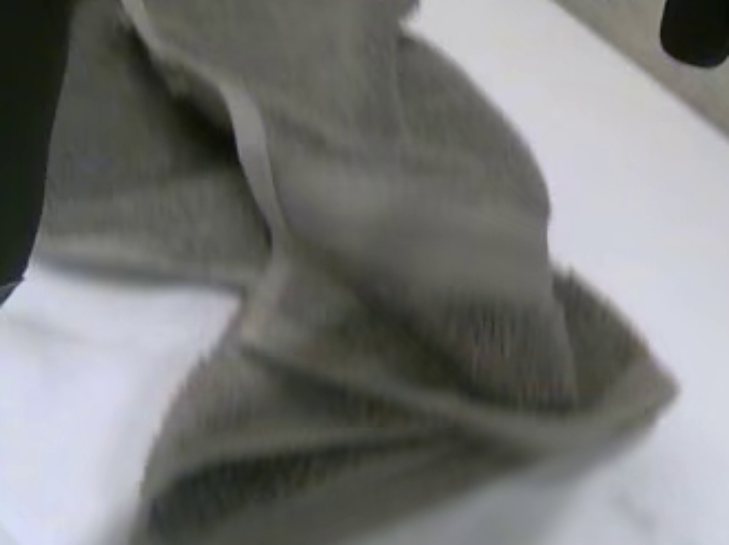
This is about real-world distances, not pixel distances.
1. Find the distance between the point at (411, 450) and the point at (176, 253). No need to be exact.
about 10 centimetres
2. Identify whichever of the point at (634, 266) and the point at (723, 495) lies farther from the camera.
the point at (634, 266)
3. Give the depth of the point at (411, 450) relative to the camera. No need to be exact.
about 28 centimetres
